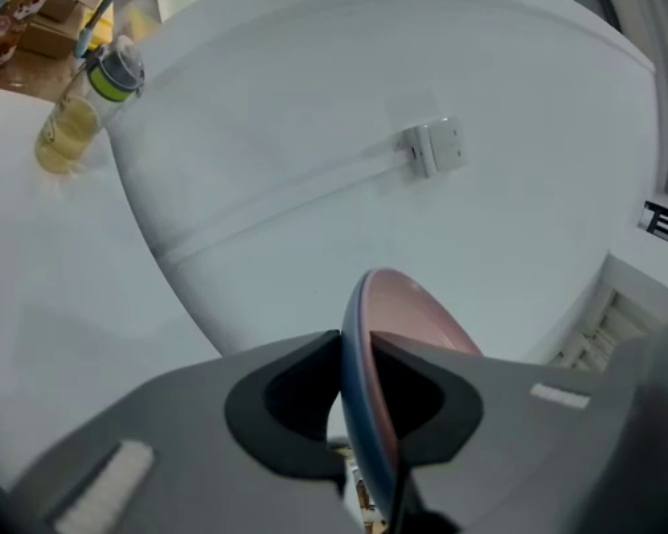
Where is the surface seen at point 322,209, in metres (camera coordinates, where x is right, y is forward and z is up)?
(-0.021, 0.320, 0.095)

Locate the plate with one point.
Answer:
[393,317]

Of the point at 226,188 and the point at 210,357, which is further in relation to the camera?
the point at 210,357

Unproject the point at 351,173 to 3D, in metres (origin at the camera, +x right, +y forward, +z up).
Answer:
(0.026, 0.294, 0.148)

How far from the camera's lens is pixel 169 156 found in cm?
24.1

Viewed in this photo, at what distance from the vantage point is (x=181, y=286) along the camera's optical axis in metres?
0.358

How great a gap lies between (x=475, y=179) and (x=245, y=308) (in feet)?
1.746

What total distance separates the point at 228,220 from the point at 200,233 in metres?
0.060

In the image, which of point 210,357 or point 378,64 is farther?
point 210,357

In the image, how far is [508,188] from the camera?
32.5 cm

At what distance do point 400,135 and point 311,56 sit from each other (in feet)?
0.614

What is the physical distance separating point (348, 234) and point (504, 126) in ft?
1.303

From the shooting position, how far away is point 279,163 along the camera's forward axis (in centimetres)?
27.5

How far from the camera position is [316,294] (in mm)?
398

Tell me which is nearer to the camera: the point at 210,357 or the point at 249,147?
the point at 249,147

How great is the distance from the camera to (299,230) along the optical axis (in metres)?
0.333

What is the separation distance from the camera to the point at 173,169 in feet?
0.831

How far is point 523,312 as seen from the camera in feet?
1.792
